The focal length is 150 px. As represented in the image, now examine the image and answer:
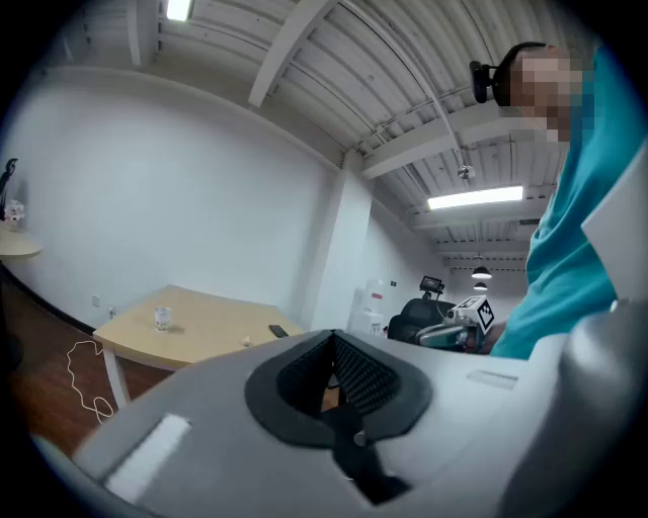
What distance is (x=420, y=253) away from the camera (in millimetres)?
3381

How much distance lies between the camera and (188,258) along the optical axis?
104.2 cm

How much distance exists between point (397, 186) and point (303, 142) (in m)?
1.663

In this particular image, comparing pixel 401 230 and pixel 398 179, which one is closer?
pixel 398 179

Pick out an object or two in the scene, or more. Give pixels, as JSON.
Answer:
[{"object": "cup", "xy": [162, 320]}]

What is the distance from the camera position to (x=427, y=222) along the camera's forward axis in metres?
2.609

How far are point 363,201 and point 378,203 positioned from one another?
0.599 metres

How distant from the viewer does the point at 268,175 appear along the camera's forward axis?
4.592ft

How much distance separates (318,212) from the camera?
174.9cm

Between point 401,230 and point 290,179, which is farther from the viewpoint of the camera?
point 401,230

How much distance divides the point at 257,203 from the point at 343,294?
1.302m

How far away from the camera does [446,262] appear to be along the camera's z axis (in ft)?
14.554

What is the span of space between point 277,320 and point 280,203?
3.642 ft

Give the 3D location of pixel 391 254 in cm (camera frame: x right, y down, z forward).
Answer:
(120.4, -6.3, 263.9)

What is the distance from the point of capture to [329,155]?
67.12 inches

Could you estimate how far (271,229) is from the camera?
1448 mm

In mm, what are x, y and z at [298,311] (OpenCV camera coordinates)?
(-292, 588, 1624)

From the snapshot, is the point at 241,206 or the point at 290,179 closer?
the point at 241,206
